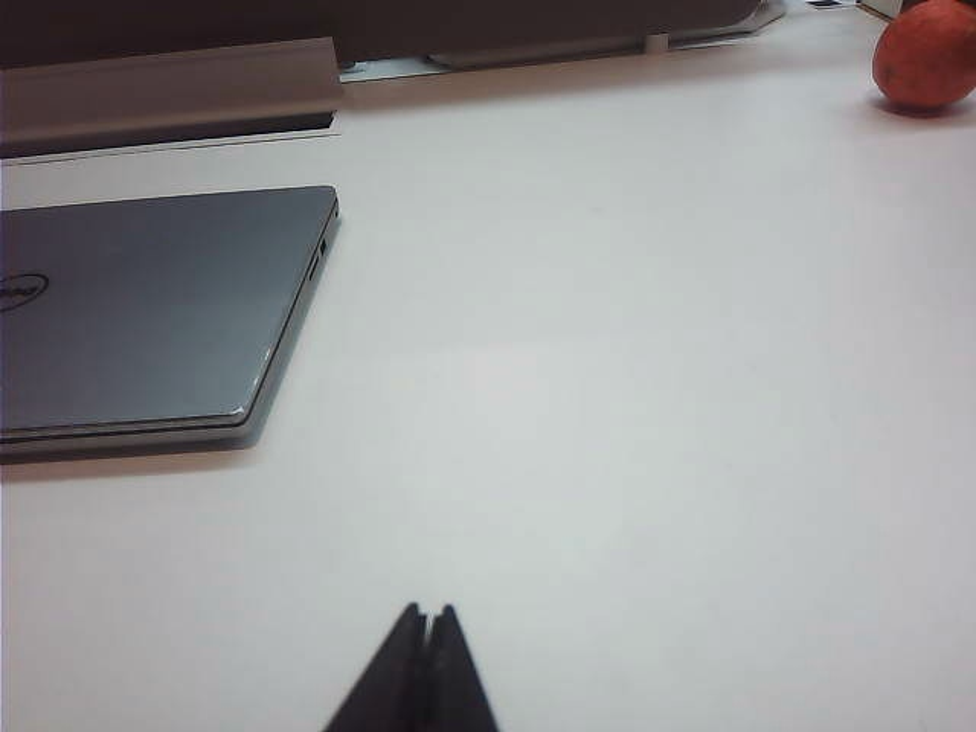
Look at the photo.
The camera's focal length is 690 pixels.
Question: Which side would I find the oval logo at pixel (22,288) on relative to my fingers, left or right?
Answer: left

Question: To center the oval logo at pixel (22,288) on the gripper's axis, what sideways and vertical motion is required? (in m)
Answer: left 0.257, down 0.083

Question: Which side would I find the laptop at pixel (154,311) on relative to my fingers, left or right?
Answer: left

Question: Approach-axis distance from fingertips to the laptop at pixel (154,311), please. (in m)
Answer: 0.248

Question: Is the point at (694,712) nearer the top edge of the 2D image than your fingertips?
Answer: no

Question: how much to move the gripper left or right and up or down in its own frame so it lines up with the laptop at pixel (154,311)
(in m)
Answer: left 0.169, down 0.080

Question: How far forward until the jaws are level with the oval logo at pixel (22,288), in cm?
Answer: 27.9

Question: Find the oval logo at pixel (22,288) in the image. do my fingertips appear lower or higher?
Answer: lower

